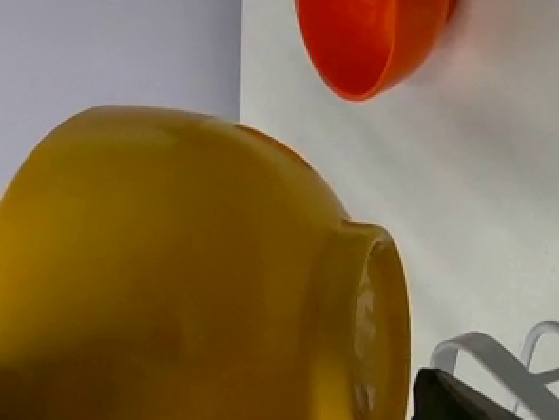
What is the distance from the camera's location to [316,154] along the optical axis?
63.0 centimetres

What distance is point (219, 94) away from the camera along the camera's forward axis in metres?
0.798

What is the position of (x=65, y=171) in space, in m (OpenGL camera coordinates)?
(-0.037, 0.007, -0.130)

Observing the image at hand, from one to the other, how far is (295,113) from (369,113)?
12.4 centimetres

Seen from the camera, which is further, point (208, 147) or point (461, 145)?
point (461, 145)

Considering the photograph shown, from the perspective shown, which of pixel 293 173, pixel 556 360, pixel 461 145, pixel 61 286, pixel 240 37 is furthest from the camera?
pixel 240 37

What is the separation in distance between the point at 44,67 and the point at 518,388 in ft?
1.927

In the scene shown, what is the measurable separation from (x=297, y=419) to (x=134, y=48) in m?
0.641

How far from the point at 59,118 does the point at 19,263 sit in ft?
2.090

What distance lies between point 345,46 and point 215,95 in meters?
0.356

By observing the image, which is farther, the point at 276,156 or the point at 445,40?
the point at 445,40

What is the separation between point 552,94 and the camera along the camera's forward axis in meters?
0.374

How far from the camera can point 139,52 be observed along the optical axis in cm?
72.5

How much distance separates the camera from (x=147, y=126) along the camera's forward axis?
0.462 feet

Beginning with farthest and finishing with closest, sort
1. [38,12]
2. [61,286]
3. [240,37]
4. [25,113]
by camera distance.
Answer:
[240,37]
[25,113]
[38,12]
[61,286]

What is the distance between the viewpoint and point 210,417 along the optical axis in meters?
0.119

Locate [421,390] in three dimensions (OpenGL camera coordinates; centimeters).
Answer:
(2.8, -3.6, -14.7)

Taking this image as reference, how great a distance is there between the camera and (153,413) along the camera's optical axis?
0.385ft

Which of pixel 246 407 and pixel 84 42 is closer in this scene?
pixel 246 407

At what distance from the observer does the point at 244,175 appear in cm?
13.4

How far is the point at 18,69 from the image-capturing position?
2.221 feet

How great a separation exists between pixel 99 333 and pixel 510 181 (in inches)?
13.36

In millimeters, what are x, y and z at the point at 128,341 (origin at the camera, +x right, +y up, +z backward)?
(-24, -21, -118)
